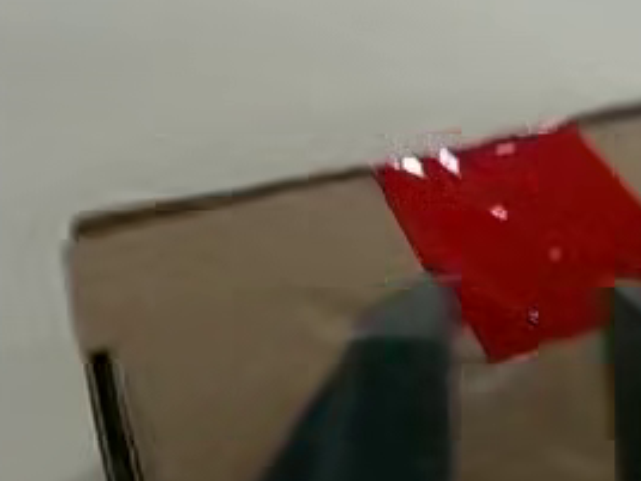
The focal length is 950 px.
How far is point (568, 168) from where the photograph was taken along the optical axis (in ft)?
0.578

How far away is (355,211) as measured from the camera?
165 mm

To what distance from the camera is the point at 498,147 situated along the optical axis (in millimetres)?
181

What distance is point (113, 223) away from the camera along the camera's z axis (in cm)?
16.5
